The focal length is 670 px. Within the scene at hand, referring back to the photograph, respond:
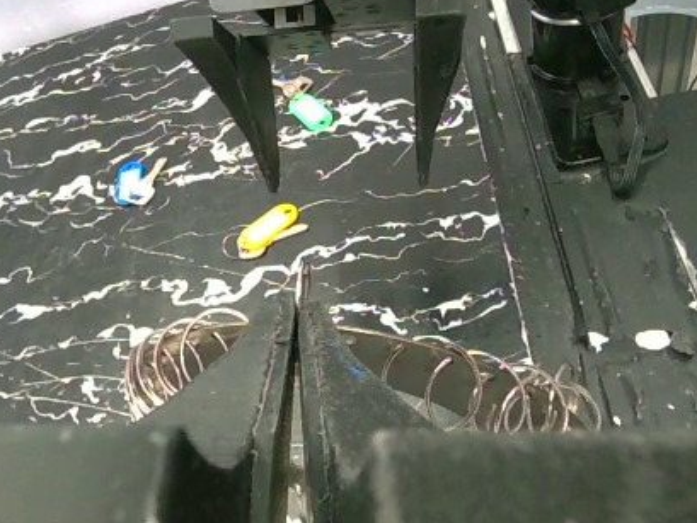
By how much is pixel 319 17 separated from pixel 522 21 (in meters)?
0.286

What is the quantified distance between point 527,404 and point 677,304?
0.108 meters

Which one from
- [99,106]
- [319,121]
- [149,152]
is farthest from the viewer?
[99,106]

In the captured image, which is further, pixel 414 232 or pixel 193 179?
pixel 193 179

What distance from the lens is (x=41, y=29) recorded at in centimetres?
75.9

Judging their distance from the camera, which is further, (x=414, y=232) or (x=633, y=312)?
(x=414, y=232)

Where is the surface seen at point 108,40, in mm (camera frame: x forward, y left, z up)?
(707, 264, 244)

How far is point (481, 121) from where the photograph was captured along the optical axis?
503 mm

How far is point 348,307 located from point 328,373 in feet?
1.115

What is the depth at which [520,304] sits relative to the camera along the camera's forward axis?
0.411 m

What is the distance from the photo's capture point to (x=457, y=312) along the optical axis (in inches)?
16.34

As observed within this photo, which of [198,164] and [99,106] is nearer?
[198,164]

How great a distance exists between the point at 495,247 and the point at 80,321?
0.301 meters

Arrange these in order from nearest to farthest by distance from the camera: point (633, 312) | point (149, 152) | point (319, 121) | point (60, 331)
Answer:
point (633, 312) < point (60, 331) < point (319, 121) < point (149, 152)

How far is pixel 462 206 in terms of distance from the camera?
0.459m

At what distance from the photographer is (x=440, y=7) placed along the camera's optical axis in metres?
0.276

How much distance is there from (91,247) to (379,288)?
24.6 centimetres

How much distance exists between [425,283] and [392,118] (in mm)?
158

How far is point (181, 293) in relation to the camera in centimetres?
47.6

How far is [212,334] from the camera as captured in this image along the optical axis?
42.3cm

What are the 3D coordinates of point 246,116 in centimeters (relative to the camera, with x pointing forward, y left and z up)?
(34.2, 5.3, 7.5)

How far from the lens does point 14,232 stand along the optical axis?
1.843 ft

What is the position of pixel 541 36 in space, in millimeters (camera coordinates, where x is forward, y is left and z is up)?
(467, -134, 157)
